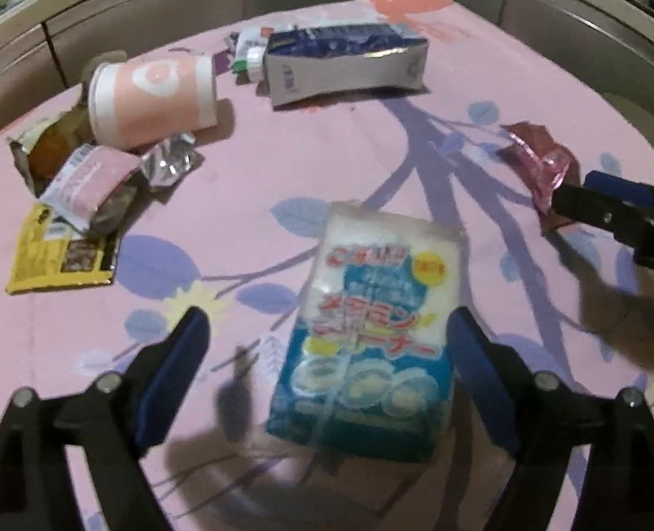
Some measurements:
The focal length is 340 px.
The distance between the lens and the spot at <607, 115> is 243mm.
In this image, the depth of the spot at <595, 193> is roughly 130mm.
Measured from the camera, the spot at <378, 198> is 190mm away.
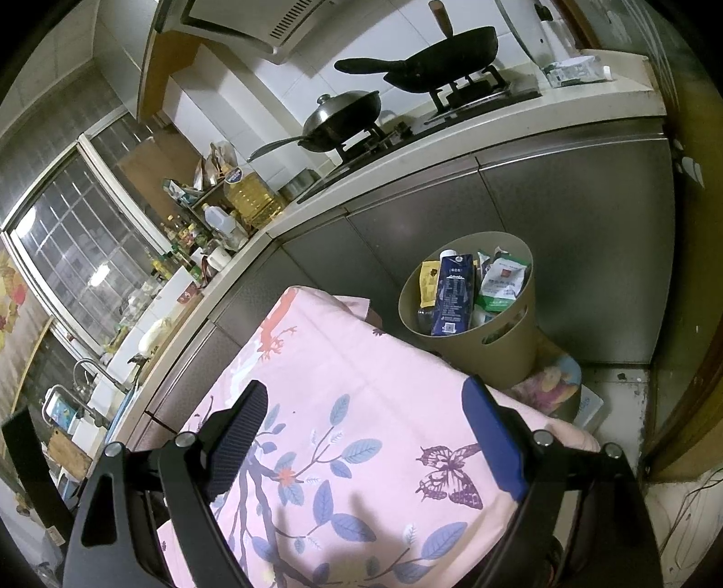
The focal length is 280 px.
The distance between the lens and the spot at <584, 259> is 408mm.
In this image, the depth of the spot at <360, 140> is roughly 805mm.
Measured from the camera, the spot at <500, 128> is 336mm away.
